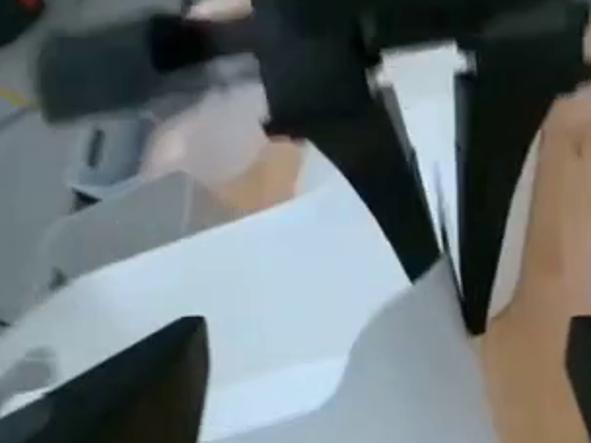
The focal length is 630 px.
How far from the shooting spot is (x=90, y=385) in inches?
3.13

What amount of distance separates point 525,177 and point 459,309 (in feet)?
0.860

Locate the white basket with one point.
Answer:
(259, 329)

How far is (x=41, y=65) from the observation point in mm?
161

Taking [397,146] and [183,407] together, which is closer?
[183,407]

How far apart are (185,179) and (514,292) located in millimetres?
271

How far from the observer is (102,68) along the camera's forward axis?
6.16 inches

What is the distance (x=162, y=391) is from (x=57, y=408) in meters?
0.015

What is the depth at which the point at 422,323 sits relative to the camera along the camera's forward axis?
16.8 centimetres

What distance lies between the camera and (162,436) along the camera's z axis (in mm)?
85

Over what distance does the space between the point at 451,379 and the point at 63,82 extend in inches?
5.12

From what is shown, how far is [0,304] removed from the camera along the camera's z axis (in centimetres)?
265.9

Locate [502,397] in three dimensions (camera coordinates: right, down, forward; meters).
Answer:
(0.121, 0.103, 0.357)

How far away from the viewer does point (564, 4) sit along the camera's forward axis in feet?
0.455

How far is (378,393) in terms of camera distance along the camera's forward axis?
0.557ft

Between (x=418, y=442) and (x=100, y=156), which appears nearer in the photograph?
(x=418, y=442)

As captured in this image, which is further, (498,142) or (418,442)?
(418,442)

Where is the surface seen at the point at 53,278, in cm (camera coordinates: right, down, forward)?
(-22.6, 5.5, 60.8)
